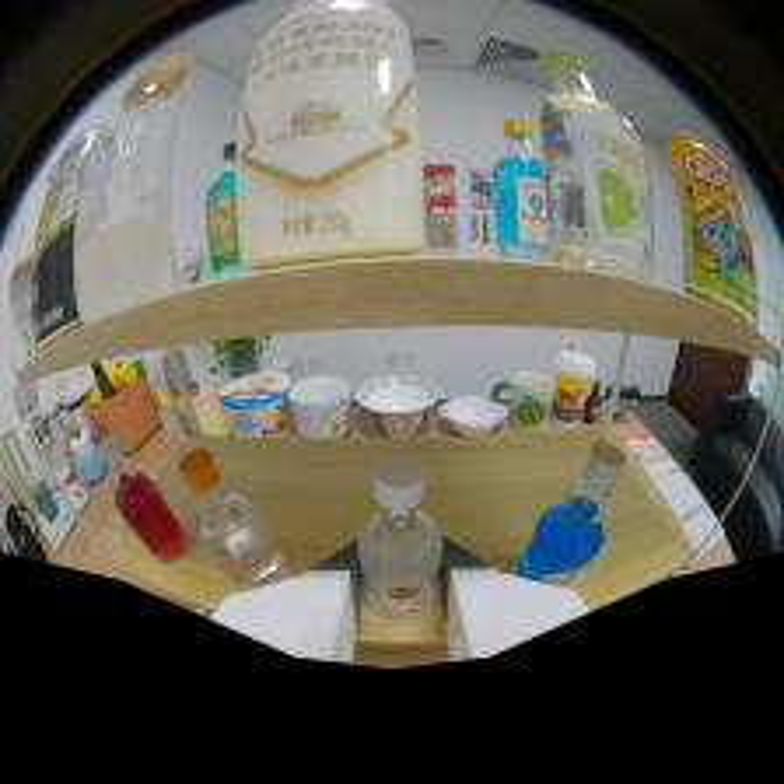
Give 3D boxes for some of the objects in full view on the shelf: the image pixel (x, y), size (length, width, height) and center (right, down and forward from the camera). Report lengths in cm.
blue liquid bottle: [568, 533]; [3.6, 2.6, 9.9]; [8.6, 7.3, 11.8] cm
clear bottle with orange cap: [236, 533]; [3.7, 2.4, 9.8]; [-7.9, 7.7, 12.9] cm

